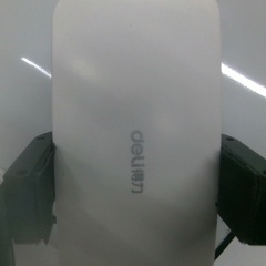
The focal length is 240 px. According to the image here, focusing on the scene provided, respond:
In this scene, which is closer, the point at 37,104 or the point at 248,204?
the point at 248,204

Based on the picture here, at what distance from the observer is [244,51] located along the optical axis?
0.109m

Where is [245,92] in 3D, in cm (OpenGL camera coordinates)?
(4.9, 1.8, -11.0)

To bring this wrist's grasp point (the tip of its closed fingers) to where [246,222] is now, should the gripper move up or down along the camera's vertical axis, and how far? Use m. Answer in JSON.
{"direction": "down", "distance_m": 0.021}

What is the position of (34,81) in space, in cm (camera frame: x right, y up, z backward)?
(-4.9, 2.6, -11.6)

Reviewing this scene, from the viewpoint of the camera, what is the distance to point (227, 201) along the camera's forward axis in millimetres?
85

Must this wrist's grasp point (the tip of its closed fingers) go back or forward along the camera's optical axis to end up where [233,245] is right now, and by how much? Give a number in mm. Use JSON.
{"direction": "forward", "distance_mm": 76}

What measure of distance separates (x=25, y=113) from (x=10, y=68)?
24mm

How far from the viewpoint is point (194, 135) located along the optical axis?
0.086m

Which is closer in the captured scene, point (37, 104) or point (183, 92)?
point (183, 92)

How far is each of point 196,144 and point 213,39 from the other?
1.45 inches

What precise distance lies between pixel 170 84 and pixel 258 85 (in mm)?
48

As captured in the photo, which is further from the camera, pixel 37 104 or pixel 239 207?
pixel 37 104

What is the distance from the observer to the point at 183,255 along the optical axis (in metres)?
0.089

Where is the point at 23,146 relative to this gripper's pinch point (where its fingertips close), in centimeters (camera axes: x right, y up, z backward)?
(-5.4, -0.1, -0.6)

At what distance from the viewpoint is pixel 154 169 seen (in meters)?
0.084

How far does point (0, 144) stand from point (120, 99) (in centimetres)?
7.7

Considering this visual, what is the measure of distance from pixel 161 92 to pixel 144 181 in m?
0.031

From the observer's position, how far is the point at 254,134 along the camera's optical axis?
11.0cm

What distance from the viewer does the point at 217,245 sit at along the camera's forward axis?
102mm

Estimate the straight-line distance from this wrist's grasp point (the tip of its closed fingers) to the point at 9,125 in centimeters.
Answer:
6.3

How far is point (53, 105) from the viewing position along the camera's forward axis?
83mm

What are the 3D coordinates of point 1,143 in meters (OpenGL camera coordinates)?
(-0.069, -0.006, -0.120)

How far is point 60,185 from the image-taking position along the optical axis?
0.084 m

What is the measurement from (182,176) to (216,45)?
1.84 inches
